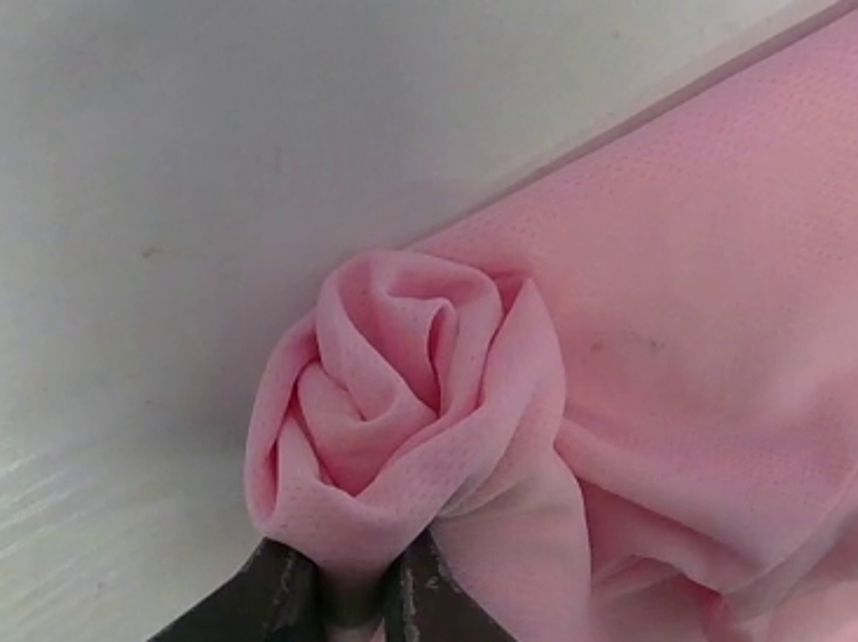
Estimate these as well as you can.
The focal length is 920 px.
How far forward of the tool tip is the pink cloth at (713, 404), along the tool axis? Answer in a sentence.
Along where the gripper points, the separation between its tips and the pink cloth is 3.0 cm.
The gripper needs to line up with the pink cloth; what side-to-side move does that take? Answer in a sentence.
To line the gripper up with the pink cloth, it needs to move 6.4 cm to the right.
